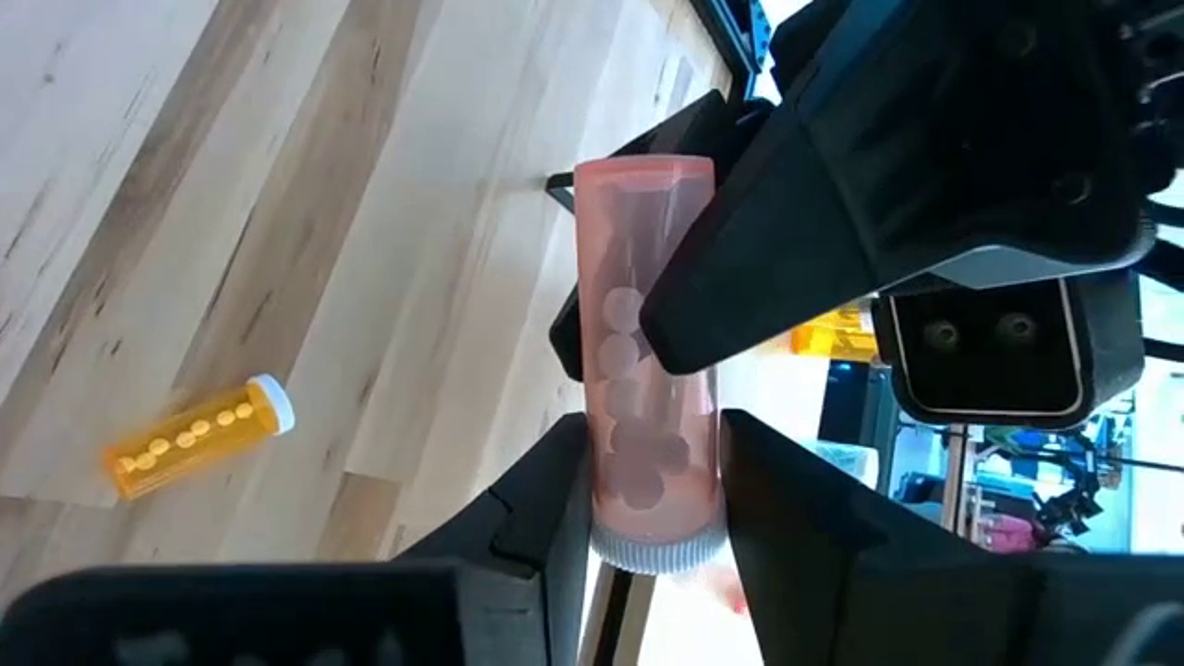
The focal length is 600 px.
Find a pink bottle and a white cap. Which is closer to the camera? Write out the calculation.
Pink bottle: at (642, 195), depth ~ 9.7 cm
White cap: at (265, 382), depth ~ 25.2 cm
Depths: 9.7 < 25.2
Answer: pink bottle
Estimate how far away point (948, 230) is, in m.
0.103
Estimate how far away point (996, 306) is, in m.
0.147
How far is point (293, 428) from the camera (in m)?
0.280
